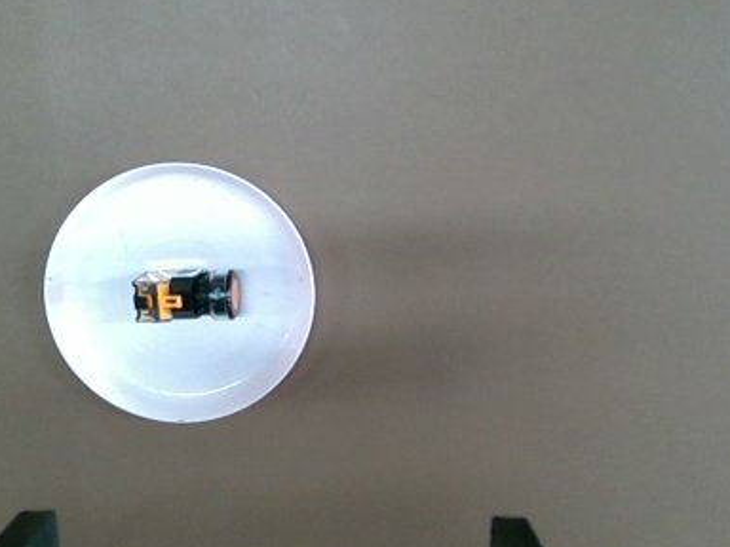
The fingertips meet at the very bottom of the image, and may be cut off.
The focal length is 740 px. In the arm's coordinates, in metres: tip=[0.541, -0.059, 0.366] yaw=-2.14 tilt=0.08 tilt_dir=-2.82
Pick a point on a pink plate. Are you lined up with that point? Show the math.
Pink plate: pixel (88, 321)
Going straight down, the gripper lands at: (275, 266)
Error right in the picture ≈ -0.134 m
Error up in the picture ≈ -0.037 m
Picture right, in the arm's axes = (cos(yaw), sin(yaw)) = (cos(-2.14), sin(-2.14)) = (-0.539, -0.842)
Picture up, in the arm's axes = (-sin(yaw), cos(yaw)) = (0.842, -0.539)
Move = error right * picture right + error up * picture up = -0.134 * (-0.539, -0.842) + (-0.037) * (0.842, -0.539) = (0.041, 0.133) m
New position = tip + move = (0.541, -0.059) + (0.041, 0.133) = (0.582, 0.074) m
Distance to move = sqrt(0.041^2 + 0.133^2) = 0.139 m
Lined up (within 0.02 m)? 0.139 >= 0.02, so no
